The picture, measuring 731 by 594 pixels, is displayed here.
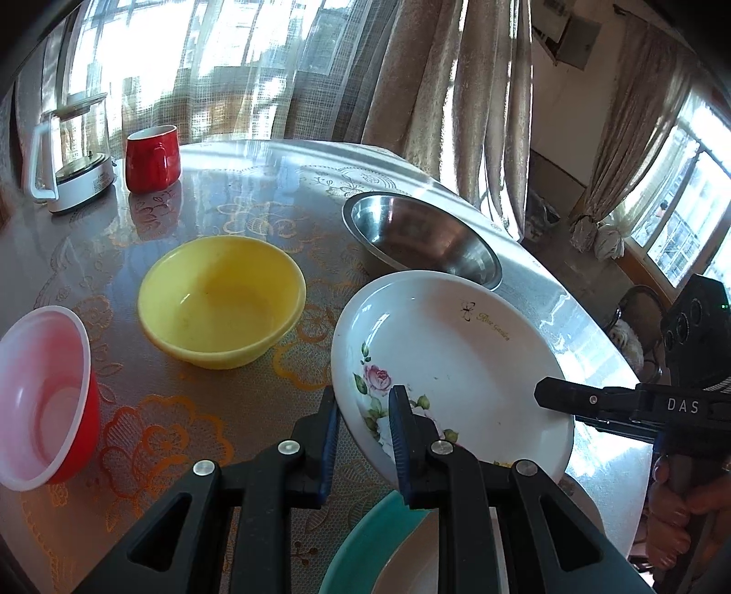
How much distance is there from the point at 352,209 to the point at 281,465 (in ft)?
0.810

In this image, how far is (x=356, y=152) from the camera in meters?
0.607

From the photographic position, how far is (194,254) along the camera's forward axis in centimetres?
18.4

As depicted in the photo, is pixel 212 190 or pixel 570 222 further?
pixel 570 222

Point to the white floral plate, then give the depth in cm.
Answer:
[457, 356], 16.7 cm

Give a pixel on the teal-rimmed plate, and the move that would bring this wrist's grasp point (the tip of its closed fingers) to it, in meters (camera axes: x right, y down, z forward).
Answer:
(366, 543), offset (0.002, 0.082, -0.019)

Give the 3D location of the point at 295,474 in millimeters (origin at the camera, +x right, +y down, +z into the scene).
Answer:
(-20, 46, 72)

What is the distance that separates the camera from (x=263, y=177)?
38.1cm

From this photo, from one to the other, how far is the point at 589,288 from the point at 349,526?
2.262 meters

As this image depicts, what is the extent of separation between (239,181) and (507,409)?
431 mm

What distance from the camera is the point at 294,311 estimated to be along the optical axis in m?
0.168

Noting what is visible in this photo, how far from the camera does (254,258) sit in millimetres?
203

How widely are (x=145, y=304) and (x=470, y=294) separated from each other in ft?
0.708

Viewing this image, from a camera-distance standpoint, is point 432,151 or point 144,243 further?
point 432,151

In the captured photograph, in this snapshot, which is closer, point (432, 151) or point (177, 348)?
point (177, 348)

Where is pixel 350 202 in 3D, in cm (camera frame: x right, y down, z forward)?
(-1.3, -11.9, 27.1)

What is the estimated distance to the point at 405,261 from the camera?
0.312 m

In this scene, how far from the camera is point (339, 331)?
12.9 centimetres

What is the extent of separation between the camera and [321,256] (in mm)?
281
